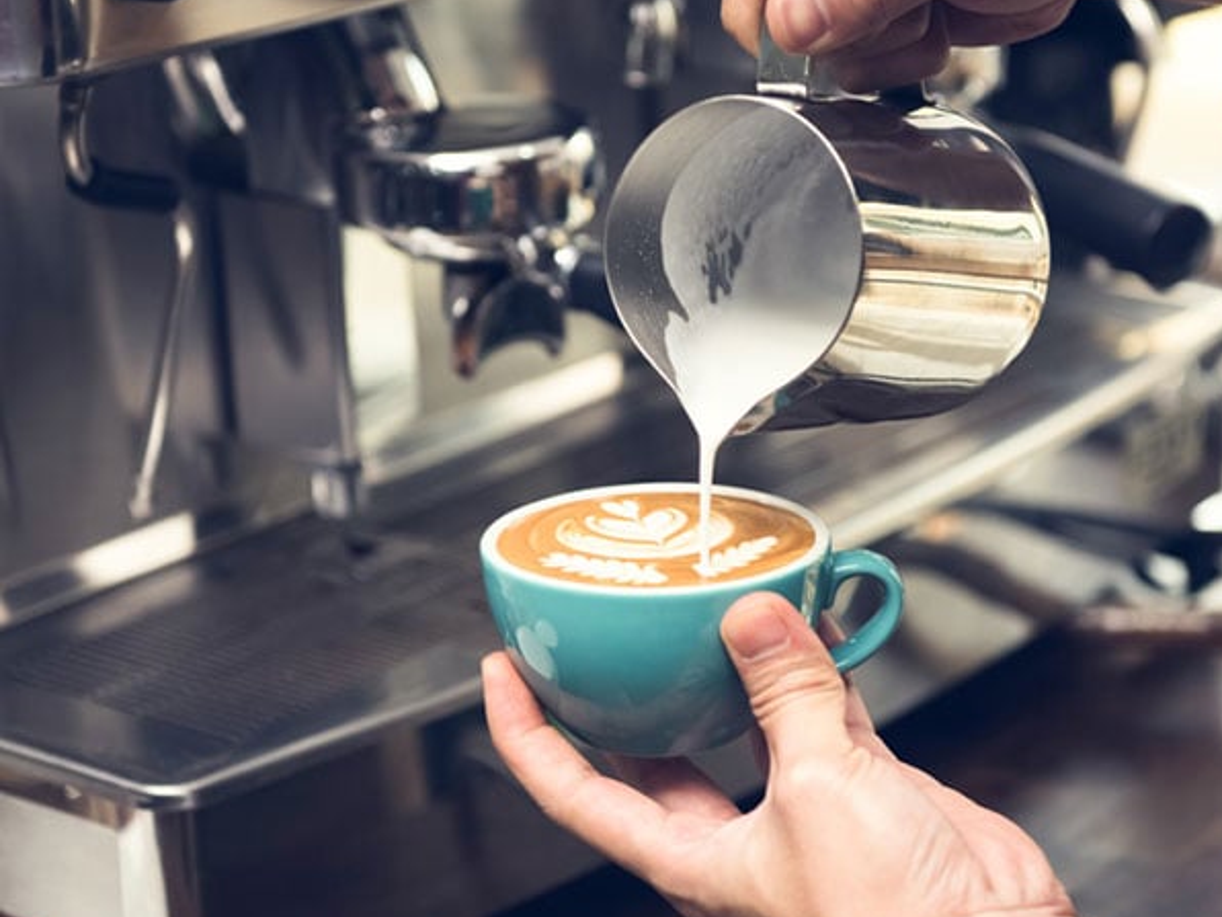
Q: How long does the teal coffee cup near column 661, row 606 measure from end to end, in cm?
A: 11.9cm or so.
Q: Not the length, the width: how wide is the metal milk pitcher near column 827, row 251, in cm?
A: Around 9.9cm, I'd say.
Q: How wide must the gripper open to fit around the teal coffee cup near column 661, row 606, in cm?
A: Around 7.9cm, I'd say.
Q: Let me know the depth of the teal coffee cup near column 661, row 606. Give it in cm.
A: The camera is 103.1cm from the teal coffee cup near column 661, row 606.
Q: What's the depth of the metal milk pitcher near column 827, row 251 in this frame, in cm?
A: Looks like 108.2cm.
